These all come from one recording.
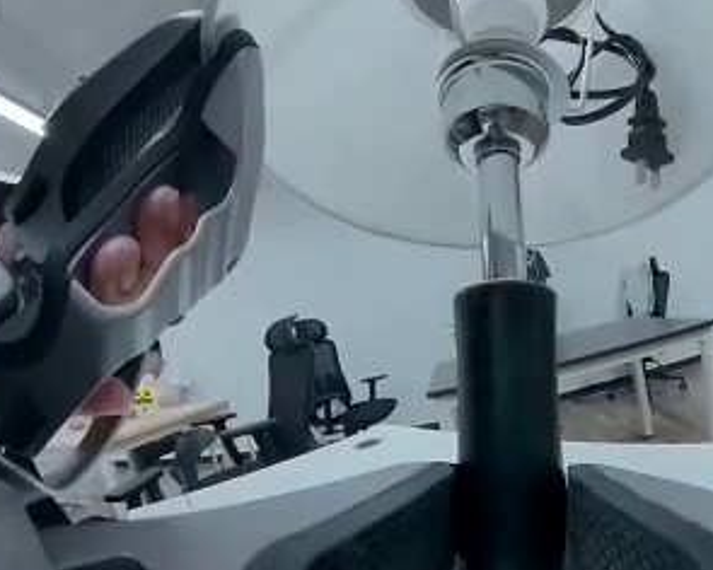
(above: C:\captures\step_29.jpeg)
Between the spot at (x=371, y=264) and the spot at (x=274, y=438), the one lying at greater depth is the spot at (x=371, y=264).
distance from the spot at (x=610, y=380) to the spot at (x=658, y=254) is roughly 1.4 m
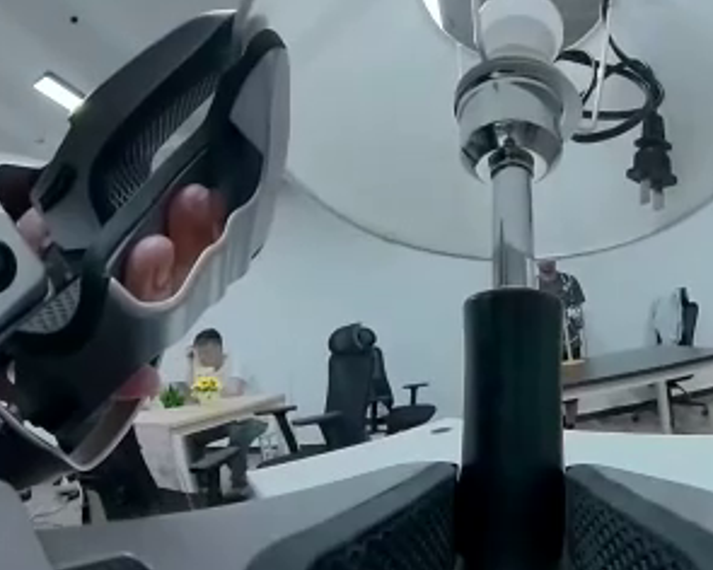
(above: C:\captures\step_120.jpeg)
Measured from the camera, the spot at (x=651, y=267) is 2.8 m away.
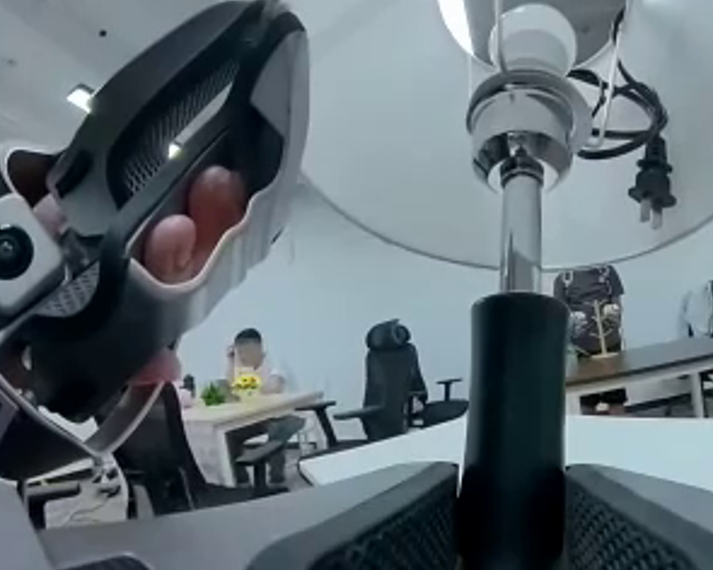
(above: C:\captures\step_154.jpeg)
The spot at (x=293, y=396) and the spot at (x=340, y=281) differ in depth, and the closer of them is the spot at (x=293, y=396).
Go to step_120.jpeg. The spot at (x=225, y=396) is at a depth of 2.8 m.
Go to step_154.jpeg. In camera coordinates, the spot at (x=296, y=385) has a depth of 3.2 m.
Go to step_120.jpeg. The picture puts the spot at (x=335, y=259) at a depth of 4.0 m.
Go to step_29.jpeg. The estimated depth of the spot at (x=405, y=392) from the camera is 3.3 m.
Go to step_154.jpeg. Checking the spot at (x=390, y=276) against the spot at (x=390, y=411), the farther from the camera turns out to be the spot at (x=390, y=276).
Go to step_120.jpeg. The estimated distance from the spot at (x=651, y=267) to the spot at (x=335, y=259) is 3.3 m.
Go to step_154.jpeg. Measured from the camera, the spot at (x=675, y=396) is 2.5 m away.
